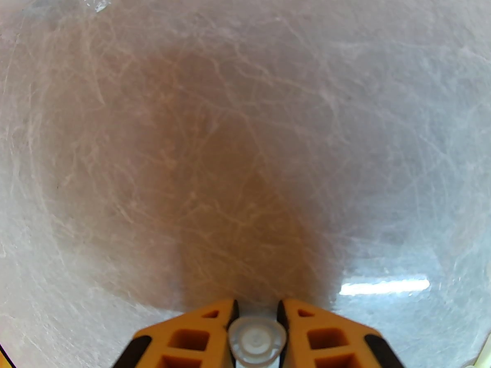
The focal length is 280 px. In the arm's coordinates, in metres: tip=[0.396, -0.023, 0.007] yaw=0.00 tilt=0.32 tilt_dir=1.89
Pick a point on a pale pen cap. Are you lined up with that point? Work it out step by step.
Pale pen cap: pixel (256, 337)
Going straight down, the gripper lands at: (237, 296)
Gap right in the image ≈ 0.008 m
Gap up in the image ≈ 0.004 m
Image right, in the arm's axes = (cos(yaw), sin(yaw)) = (cos(0.00), sin(0.00)) = (1.000, 0.000)
Image up, in the arm's axes = (-sin(yaw), cos(yaw)) = (0.000, 1.000)
Move = gap right * image right + gap up * image up = 0.008 * (1.000, 0.000) + 0.004 * (0.000, 1.000) = (0.008, 0.004) m
New position = tip + move = (0.396, -0.023) + (0.008, 0.004) = (0.404, -0.019) m
Length of the move = sqrt(0.008^2 + 0.004^2) = 0.009 m
Lined up (within 0.02 m)? 0.009 < 0.02, so yes
